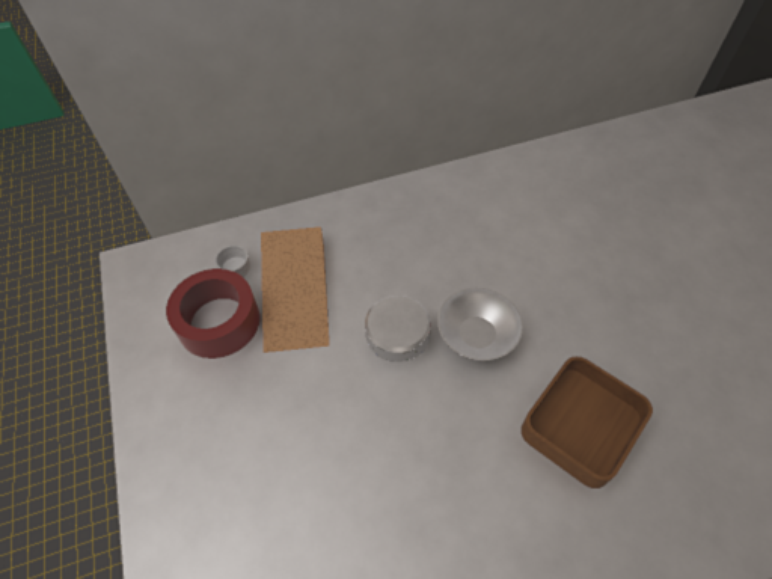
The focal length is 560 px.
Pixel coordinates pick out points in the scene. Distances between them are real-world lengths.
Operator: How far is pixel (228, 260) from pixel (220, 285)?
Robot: 7.3 cm
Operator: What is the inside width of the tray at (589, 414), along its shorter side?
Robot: 10.2 cm
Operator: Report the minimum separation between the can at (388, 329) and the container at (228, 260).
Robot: 19.4 cm
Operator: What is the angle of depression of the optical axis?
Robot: 56 deg
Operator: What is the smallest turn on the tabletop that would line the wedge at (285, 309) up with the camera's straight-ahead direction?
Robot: 5 deg
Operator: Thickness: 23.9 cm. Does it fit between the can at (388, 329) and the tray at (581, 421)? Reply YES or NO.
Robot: NO
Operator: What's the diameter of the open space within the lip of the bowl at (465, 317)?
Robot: 10.5 cm
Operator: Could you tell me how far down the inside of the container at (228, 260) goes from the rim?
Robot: 2.2 cm
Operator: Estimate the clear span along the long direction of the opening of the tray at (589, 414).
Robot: 11.4 cm
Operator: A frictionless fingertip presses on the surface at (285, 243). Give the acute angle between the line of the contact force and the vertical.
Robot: 10 deg
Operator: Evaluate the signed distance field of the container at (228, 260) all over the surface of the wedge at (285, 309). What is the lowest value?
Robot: 1.9 cm
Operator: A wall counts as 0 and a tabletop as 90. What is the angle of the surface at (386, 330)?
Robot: 90 deg
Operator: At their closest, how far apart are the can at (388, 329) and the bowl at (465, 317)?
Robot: 0.9 cm
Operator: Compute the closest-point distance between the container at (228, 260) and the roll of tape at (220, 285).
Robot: 1.2 cm
